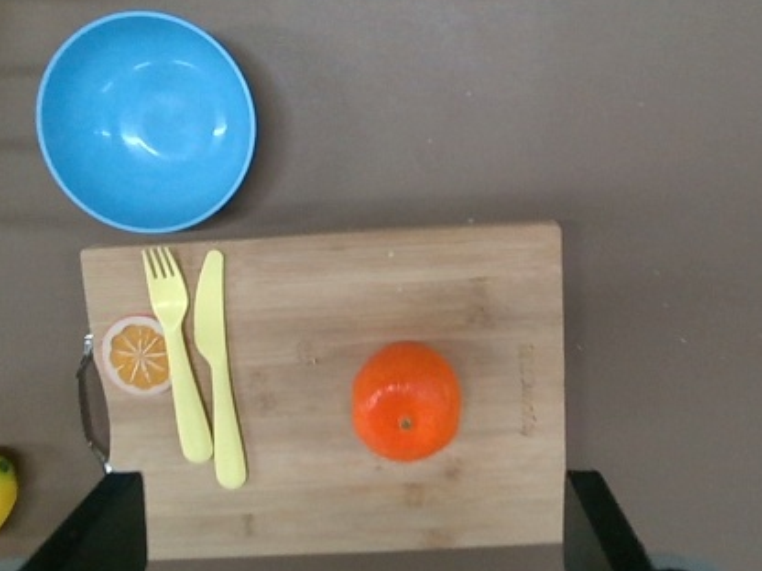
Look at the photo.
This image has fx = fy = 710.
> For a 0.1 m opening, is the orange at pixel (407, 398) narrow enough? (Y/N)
Y
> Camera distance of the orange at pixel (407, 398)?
approximately 17.4 in
